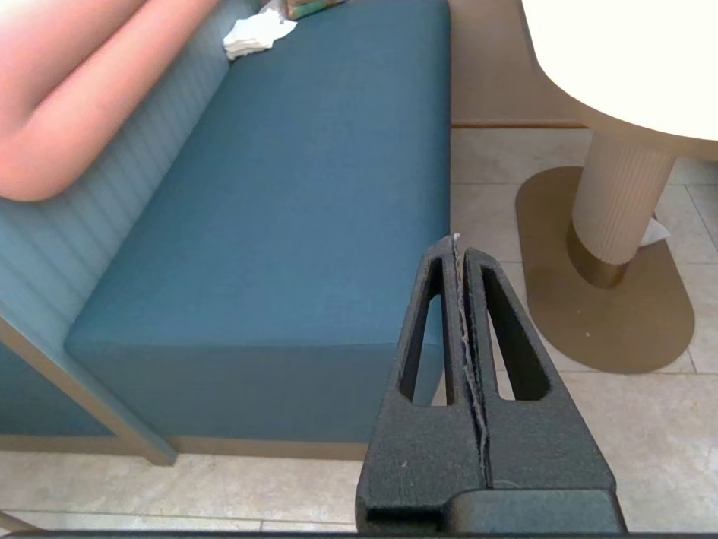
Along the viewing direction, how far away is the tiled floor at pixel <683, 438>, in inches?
Maybe 36 inches.

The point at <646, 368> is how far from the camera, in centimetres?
Roughly 104 centimetres.

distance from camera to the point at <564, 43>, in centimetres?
Looks like 49 centimetres.

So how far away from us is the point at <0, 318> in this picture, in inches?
I'd say 23 inches.

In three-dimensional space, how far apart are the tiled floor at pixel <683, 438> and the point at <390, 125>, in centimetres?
Roughly 84 centimetres in a straight line.

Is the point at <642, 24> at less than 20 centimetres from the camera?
no

